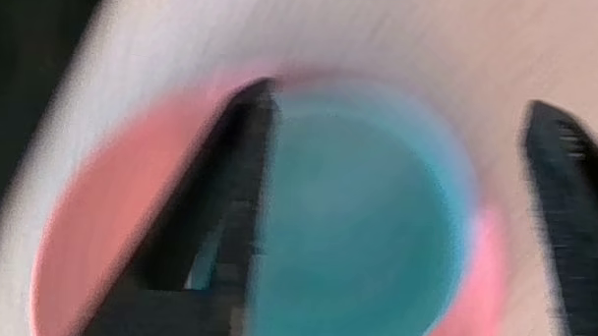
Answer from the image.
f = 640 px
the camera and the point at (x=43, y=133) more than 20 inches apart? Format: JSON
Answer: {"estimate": false}
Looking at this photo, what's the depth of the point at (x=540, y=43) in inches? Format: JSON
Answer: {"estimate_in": 11.9}
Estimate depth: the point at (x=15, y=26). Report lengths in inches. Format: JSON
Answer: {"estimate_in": 11.0}
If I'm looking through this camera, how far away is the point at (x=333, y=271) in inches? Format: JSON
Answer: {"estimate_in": 11.9}
